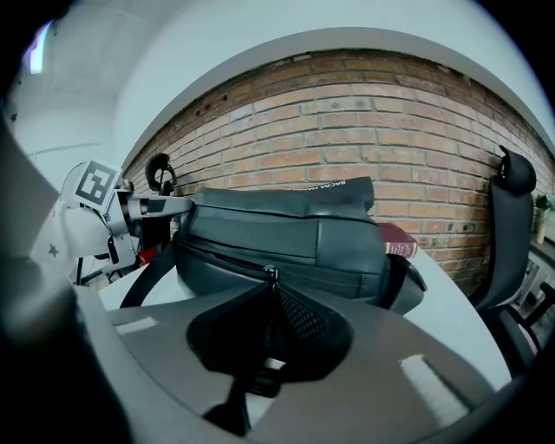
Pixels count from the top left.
whats closer to the camera point (212, 180) or point (244, 164)
Answer in a sentence.
Comparing point (212, 180) and point (244, 164), the smaller distance from the camera belongs to point (244, 164).
whats closer to the camera point (226, 173) or point (260, 110)
Answer in a sentence.
Comparing point (226, 173) and point (260, 110), the smaller distance from the camera belongs to point (260, 110).
whats closer to the camera point (192, 204) or point (308, 182)
Answer in a sentence.
Comparing point (192, 204) and point (308, 182), the smaller distance from the camera belongs to point (192, 204).
